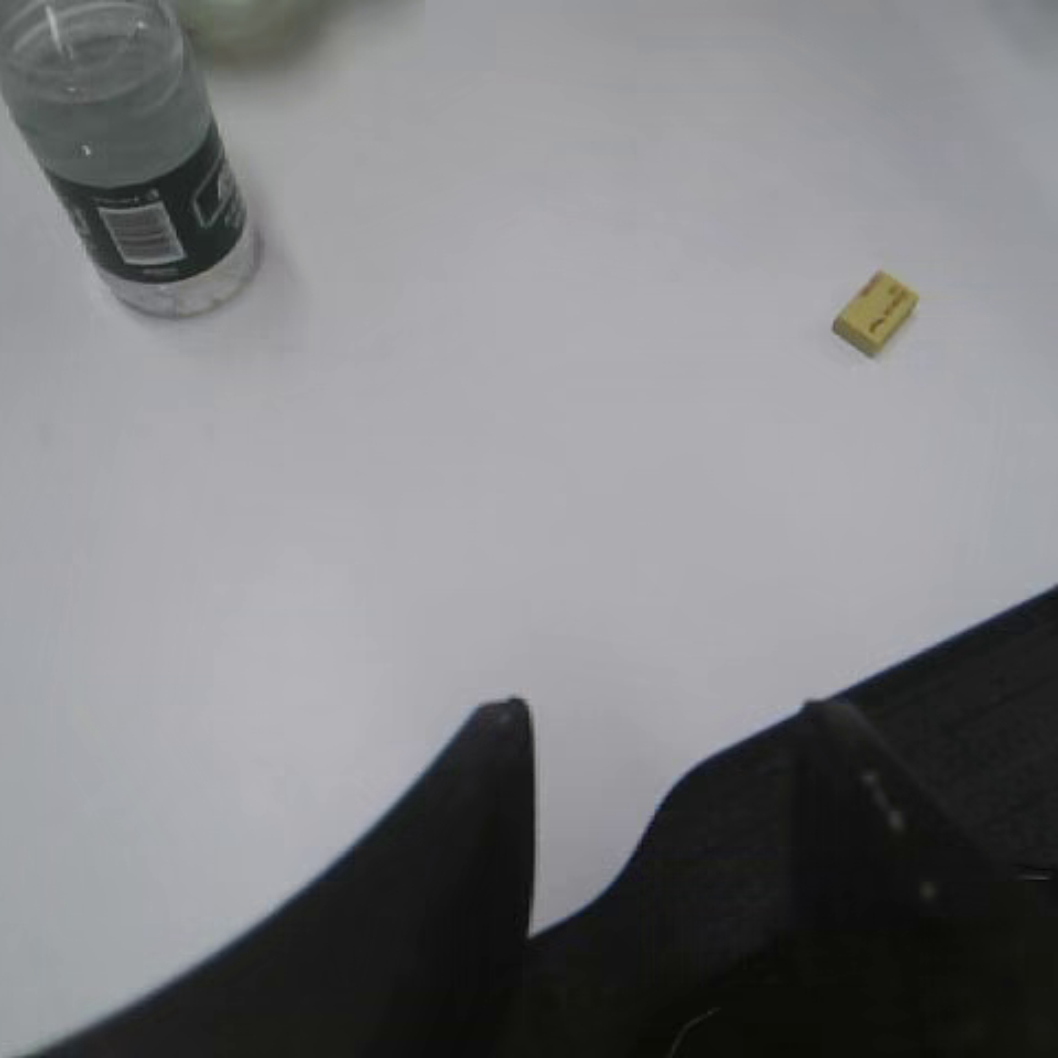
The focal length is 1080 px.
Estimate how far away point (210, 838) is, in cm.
34.4
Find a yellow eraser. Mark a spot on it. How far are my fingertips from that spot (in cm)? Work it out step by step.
Where the fingertips would meet: at (658, 777), depth ≈ 12.0 cm
Yellow eraser: at (880, 309), depth ≈ 44.7 cm
Ahead = object depth − fingertip depth = 44.7 − 12.0 = 32.7 cm
Right of the fingertips ≈ 9.7 cm
Down from the fingertips ≈ -10.7 cm
Total distance = √(ahead² + right² + down²) = √(32.7² + 9.7² + (-10.7)²) = 35.7 cm
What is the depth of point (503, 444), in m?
0.417
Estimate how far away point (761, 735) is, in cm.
37.7
